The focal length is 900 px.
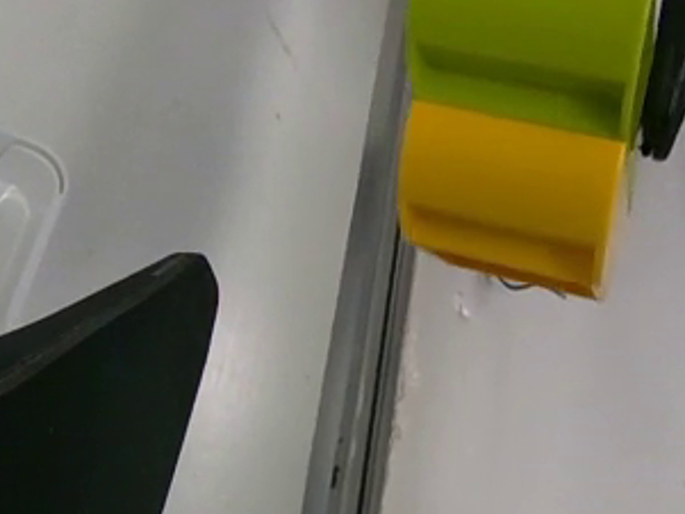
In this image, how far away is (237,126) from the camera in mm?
513

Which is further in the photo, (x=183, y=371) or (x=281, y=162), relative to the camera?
(x=281, y=162)

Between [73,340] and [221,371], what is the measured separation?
1.177 ft

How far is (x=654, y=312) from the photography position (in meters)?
0.664

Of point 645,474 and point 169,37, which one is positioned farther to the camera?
point 645,474

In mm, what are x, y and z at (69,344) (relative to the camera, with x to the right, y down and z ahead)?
(-31, 10, 110)

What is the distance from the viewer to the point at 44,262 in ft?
1.426

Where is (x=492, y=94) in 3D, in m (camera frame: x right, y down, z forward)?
(0.021, -0.023, 0.121)

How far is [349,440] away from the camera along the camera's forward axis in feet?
1.625

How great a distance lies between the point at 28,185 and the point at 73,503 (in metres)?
0.336

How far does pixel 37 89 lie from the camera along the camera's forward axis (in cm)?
45.6

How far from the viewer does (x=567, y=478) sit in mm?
565

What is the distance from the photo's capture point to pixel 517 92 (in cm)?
12.0

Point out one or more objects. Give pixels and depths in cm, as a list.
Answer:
- yellow lego (515, 194): 12.2 cm

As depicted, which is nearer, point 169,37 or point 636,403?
point 169,37

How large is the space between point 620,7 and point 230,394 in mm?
382

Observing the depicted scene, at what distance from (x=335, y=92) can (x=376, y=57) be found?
0.157ft

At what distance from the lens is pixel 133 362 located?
0.410 ft
